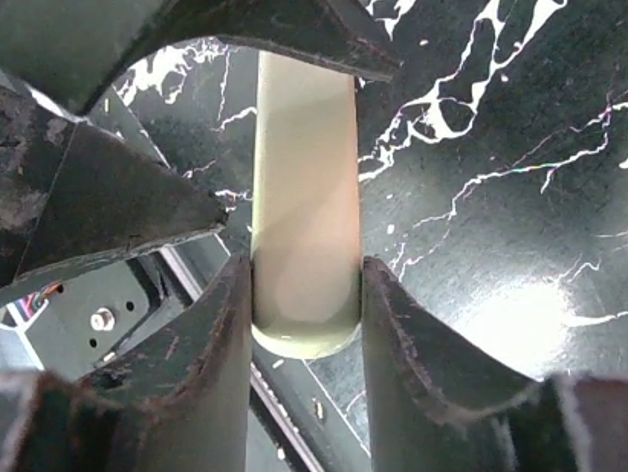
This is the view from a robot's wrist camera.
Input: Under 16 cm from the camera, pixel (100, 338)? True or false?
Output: false
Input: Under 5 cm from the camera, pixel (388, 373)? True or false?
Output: false
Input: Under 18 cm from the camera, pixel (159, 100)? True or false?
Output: false
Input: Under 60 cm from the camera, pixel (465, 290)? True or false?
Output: true
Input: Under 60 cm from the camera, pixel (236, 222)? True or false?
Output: true
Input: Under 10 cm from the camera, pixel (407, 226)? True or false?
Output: false
